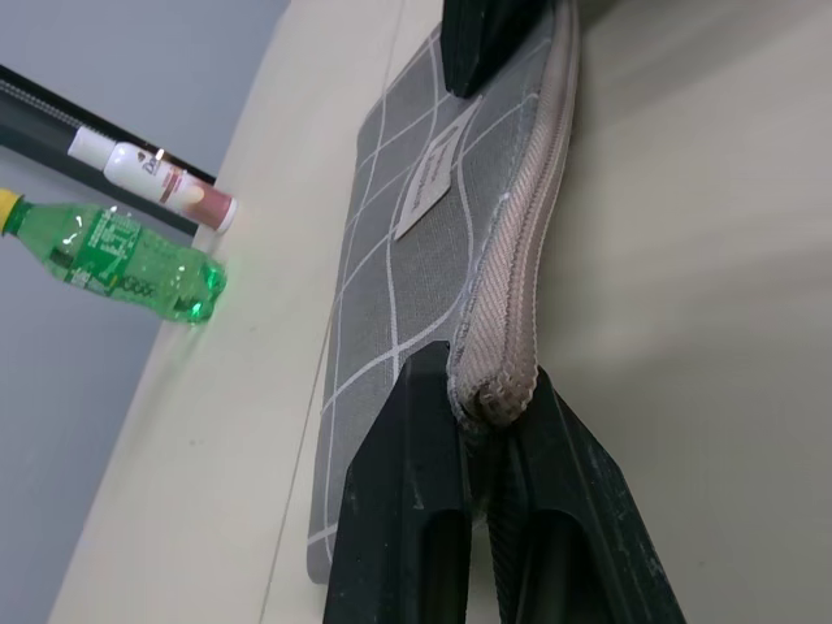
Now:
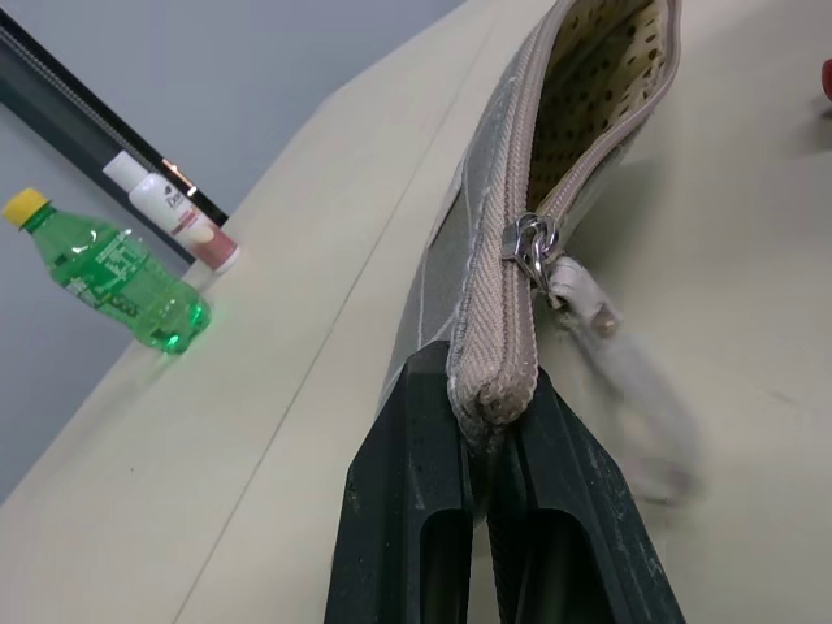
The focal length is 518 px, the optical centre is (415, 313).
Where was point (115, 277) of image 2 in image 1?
[115, 258]
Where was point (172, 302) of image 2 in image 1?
[181, 269]
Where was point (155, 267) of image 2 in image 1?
[153, 237]
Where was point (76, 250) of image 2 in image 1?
[66, 241]
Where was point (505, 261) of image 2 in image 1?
moved
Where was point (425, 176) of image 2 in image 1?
[407, 50]
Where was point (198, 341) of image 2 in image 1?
[220, 302]
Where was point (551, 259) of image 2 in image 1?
moved
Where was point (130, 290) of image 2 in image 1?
[135, 268]
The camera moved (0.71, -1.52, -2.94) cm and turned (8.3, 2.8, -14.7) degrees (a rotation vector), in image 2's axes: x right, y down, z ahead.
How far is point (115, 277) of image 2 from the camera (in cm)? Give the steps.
Same point in image 1: (115, 258)
Lens distortion: small
With the camera's turn undone = (115, 258) rotated by (-8.3, -2.8, 14.7) degrees = (100, 253)
Parallax in y = 253 - 277 = -24 px
Pixels from centre = 253 - 313 = -60 px
Depth = (focal length · move down - pixels from centre · move ahead) / parallax = (518 · (-1.52) - (-60) · (-2.94)) / (-24) = (-787.36 - 176.4) / (-24) = -963.76 / (-24) = 40.2 cm
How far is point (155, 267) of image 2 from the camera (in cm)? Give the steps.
Same point in image 1: (153, 237)
Lens distortion: small
With the camera's turn undone = (153, 237) rotated by (-8.3, -2.8, 14.7) degrees = (145, 244)
Parallax in y = 244 - 267 = -23 px
Pixels from centre = 244 - 313 = -69 px
Depth = (focal length · move down - pixels from centre · move ahead) / parallax = (518 · (-1.52) - (-69) · (-2.94)) / (-23) = (-787.36 - 202.86) / (-23) = -990.22 / (-23) = 43.1 cm
